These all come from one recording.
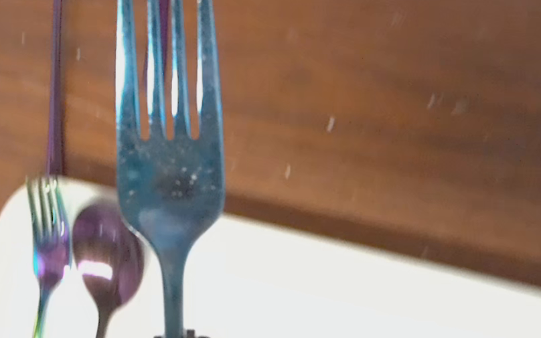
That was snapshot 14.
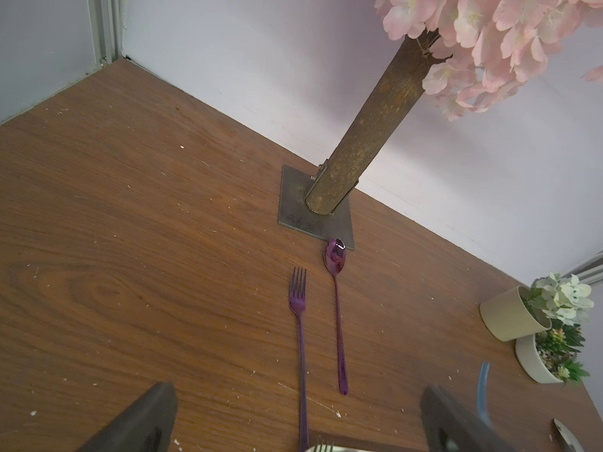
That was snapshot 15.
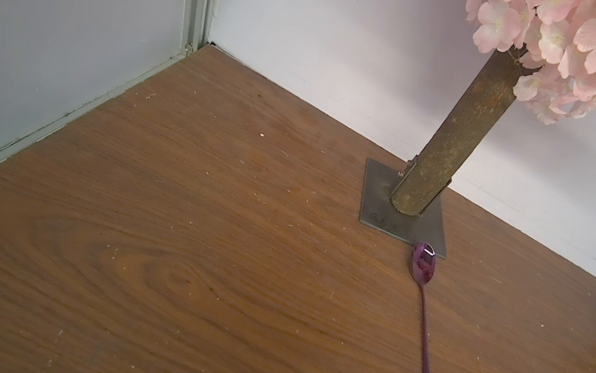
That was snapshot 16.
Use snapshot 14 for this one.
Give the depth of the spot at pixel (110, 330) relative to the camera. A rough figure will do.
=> 0.23 m
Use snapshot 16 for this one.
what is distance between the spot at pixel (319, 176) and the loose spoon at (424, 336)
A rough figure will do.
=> 0.26 m
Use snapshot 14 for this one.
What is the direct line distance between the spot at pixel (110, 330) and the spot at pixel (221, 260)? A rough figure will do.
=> 0.07 m
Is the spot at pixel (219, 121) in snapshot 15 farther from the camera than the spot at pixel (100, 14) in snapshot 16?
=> yes
